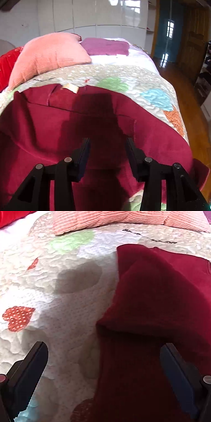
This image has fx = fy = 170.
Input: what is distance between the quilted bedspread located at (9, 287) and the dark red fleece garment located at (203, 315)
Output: 0.271 m
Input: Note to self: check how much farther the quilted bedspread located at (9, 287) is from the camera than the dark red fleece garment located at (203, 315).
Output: 0.046 m
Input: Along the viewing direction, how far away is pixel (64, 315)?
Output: 0.205 m
